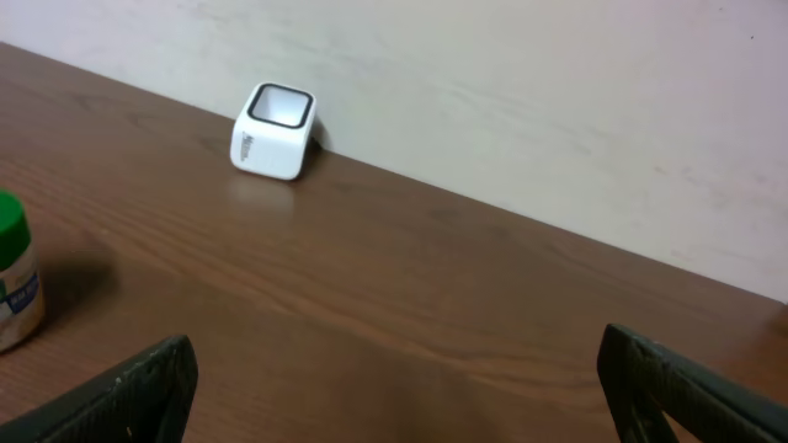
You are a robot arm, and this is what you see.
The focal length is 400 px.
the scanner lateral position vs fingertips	Left: 143 mm.
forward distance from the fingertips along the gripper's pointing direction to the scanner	407 mm.
